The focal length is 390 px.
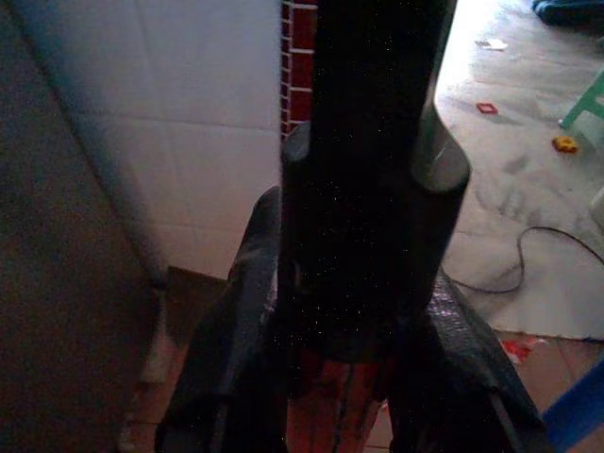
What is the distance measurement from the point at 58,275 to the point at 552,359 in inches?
38.79

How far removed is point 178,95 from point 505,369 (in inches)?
22.02

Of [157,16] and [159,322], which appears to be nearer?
[157,16]

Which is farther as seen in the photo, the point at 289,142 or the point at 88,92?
the point at 88,92

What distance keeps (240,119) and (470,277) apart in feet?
2.452

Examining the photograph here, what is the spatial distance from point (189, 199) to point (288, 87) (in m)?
0.296

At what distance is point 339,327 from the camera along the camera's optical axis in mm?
60

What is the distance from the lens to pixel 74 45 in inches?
19.98

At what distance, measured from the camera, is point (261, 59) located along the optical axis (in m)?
0.481

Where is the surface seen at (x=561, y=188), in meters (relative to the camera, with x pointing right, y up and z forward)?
(0.838, 0.122, 1.254)

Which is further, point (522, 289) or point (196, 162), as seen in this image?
point (522, 289)

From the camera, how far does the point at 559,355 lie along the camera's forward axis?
0.879 meters

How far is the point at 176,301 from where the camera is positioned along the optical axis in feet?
2.730

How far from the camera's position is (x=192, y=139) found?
58.9cm

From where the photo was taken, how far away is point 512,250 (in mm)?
1068

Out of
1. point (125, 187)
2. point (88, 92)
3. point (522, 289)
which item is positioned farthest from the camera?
point (522, 289)

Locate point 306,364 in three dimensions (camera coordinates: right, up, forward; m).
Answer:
(0.000, -0.024, 0.067)

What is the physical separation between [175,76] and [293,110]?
167mm

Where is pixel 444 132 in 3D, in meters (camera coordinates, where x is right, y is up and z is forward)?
(0.025, 0.016, 0.068)

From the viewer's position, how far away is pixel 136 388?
738 millimetres

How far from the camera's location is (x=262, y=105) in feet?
1.729

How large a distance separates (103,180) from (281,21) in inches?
17.12

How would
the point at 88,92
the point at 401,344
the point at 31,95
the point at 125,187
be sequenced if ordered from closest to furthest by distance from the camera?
the point at 401,344 → the point at 31,95 → the point at 88,92 → the point at 125,187
